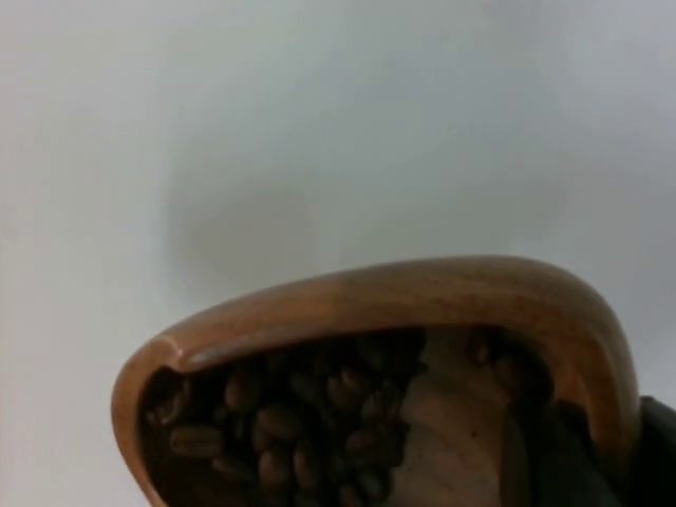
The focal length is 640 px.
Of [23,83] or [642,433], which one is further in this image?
[23,83]

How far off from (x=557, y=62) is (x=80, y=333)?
149 millimetres

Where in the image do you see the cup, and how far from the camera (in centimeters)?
(401, 292), 10.6 centimeters

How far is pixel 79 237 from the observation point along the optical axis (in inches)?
7.12

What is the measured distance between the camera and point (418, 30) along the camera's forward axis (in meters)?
0.17

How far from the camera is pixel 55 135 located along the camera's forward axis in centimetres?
17.5

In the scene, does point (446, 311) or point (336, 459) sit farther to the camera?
point (336, 459)

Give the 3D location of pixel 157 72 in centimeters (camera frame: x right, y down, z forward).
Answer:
(-4.7, -5.2, 17.0)

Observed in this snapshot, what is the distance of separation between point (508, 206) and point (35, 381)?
0.474 feet

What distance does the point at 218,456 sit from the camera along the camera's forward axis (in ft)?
0.42

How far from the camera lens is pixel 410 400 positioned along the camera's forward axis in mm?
127

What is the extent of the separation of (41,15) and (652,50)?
6.15 inches

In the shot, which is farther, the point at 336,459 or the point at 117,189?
the point at 117,189

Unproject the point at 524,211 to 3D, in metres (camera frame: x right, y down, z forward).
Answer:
(0.050, -0.016, 0.174)

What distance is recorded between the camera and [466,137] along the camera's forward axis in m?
0.17

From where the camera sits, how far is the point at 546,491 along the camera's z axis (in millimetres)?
85

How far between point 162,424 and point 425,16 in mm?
116

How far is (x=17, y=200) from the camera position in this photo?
0.18 metres
